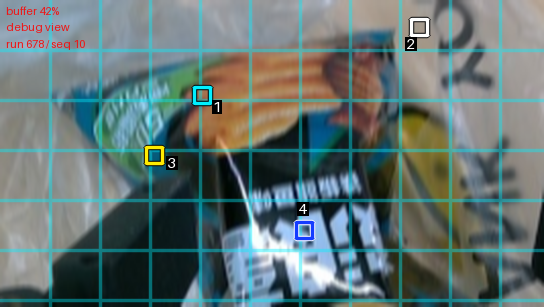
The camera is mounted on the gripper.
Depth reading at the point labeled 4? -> around 12.6 cm
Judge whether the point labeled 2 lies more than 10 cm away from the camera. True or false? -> true
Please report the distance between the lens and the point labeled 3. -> around 16.5 cm
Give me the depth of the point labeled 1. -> around 15.9 cm
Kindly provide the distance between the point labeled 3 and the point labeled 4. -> around 6.8 cm
